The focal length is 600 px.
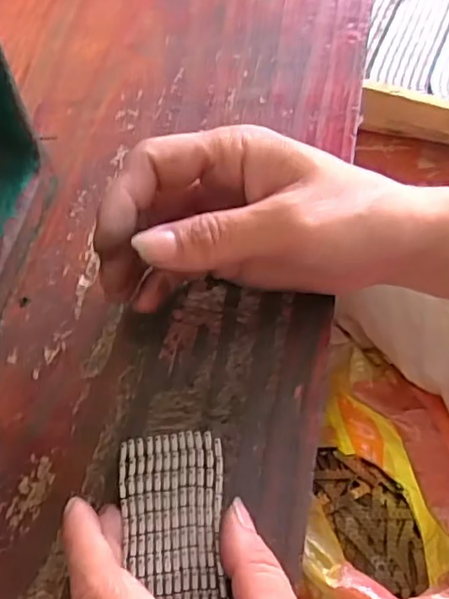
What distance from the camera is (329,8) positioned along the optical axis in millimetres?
369

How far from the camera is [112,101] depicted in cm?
34.2

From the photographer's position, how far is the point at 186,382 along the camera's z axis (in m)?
0.258

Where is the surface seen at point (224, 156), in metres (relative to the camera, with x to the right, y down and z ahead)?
(0.000, -0.052, 0.231)

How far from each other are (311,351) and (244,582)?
0.336 ft

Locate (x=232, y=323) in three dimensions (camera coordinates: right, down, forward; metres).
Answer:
(0.003, 0.012, 0.271)

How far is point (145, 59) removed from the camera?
0.358 m

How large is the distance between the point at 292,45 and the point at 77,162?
0.140 m

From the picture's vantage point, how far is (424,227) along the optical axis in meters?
0.246

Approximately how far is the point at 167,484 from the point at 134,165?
0.120m

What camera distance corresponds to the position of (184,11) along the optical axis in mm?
375

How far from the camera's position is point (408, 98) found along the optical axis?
0.554 m

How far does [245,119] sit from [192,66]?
0.157 feet

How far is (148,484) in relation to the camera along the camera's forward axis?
224 mm

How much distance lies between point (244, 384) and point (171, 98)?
17.5 cm

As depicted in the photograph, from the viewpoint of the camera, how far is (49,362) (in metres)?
0.265

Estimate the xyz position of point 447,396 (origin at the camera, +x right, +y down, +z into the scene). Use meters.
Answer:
(0.174, 0.078, 0.468)
